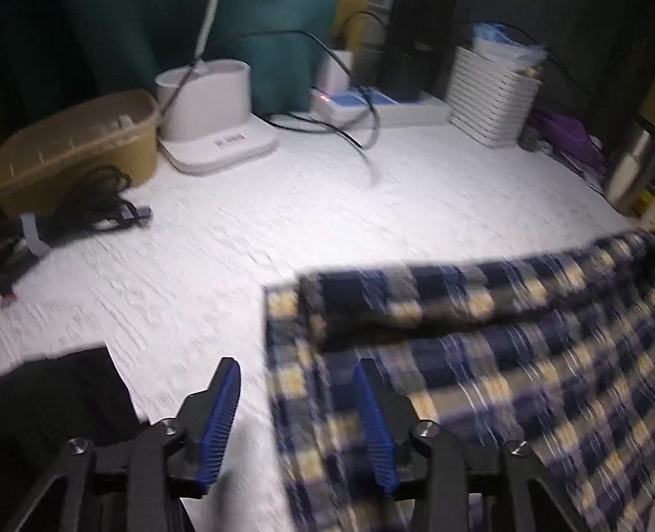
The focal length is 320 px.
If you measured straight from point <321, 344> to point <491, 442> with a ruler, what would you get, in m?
0.100m.
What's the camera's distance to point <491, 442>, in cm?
12.1cm.
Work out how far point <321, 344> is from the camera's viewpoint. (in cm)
14.7cm.
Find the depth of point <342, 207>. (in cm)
23.1cm.
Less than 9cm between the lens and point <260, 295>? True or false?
False.
